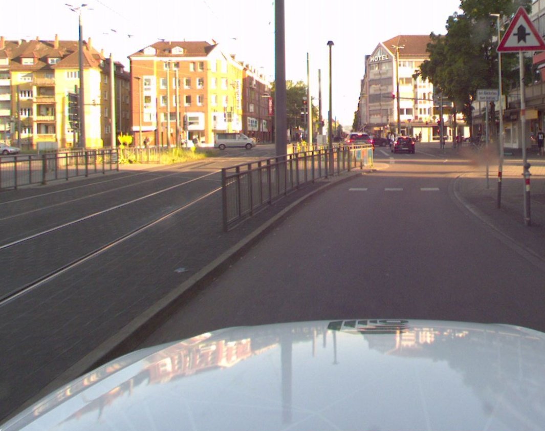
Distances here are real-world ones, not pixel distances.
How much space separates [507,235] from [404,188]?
22.2ft

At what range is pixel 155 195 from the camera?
13461mm

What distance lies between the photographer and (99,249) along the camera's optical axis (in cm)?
730

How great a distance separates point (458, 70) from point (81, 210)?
24791 mm

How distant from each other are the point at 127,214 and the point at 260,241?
12.2 feet

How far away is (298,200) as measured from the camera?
1110 cm

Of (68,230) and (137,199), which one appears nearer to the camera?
(68,230)

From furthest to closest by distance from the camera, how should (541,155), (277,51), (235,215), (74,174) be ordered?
(541,155) → (74,174) → (277,51) → (235,215)

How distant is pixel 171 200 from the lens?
1233 centimetres

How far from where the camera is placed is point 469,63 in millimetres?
29254

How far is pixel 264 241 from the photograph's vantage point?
757cm

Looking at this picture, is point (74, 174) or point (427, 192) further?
point (74, 174)

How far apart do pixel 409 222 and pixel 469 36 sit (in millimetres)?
28613

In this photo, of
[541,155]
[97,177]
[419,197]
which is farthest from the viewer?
[541,155]

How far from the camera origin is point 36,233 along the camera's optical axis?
8770mm

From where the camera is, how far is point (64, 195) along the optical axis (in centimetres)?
1470

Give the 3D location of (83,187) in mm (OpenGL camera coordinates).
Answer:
(-5710, 1008, -16917)

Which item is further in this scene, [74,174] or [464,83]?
[464,83]

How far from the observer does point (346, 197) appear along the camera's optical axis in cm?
1210

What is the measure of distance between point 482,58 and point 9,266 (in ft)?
103

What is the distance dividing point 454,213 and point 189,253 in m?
5.35

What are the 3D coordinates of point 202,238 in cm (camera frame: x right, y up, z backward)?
(-91, -28, -746)

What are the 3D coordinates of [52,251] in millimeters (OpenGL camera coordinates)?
(-2763, -396, -7293)
